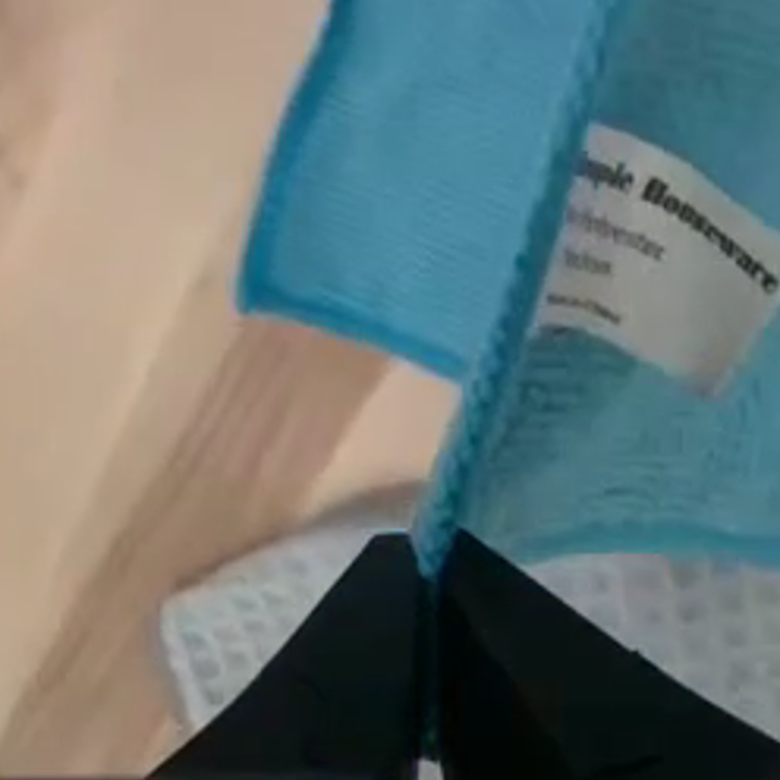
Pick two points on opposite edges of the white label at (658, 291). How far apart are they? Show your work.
Physical size: about 3.0 cm
Edge pixels: (632, 358), (703, 179)
Size in the image = sqrt((703 - 632)^2 + (358 - 179)^2) = 193 px
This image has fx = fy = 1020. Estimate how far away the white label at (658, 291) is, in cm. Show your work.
Depth = focal length * physical size / size in the image = 1020 * 3.0 / 193 = 15.9 cm
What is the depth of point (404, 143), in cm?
18.1
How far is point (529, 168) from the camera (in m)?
0.172
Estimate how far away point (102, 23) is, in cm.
19.9
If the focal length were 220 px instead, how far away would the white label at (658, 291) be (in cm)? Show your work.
Depth = focal length * physical size / size in the image = 220 * 3.0 / 193 = 3.4 cm
